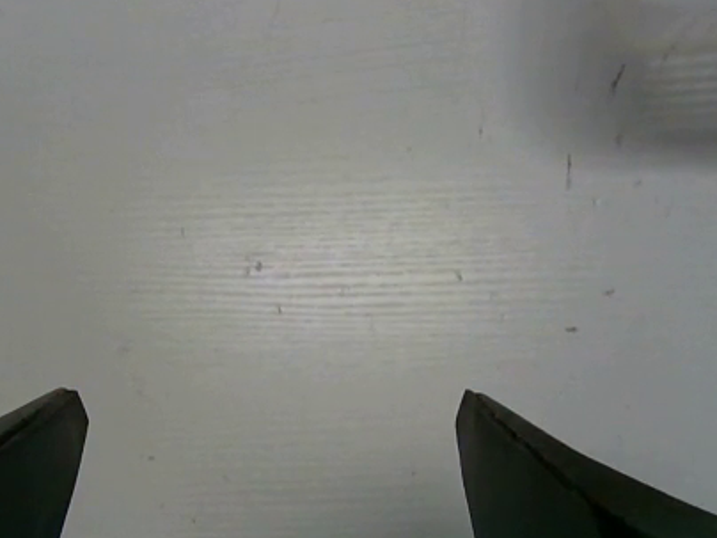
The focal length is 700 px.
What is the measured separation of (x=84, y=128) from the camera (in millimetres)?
342

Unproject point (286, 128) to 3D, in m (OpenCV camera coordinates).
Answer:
(-0.034, -0.065, 0.331)

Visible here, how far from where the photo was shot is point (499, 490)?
12.0 centimetres

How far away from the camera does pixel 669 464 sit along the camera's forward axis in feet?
0.94

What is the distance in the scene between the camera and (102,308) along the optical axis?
32.5 cm

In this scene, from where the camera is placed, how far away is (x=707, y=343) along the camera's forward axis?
29.5 centimetres

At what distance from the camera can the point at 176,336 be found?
31.9cm

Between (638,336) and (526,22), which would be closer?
(638,336)

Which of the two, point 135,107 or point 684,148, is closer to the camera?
point 684,148

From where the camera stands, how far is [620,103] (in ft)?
1.04

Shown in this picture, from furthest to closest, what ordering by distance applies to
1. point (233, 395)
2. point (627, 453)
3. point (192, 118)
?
point (192, 118)
point (233, 395)
point (627, 453)

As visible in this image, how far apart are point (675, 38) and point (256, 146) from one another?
0.19 metres

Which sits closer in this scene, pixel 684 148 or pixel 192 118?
pixel 684 148

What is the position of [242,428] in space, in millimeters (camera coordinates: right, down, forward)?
(-53, 73, 309)

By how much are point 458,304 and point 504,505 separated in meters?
0.19

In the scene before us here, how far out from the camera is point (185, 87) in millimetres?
340

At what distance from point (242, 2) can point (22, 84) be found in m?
0.12

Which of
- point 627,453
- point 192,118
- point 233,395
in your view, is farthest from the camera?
point 192,118

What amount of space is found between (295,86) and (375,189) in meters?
0.06

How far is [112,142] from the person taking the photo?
0.34 m

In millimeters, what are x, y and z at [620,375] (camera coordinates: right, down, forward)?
(109, 45, 296)

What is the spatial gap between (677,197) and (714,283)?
3.9cm

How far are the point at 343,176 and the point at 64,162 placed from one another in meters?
0.14
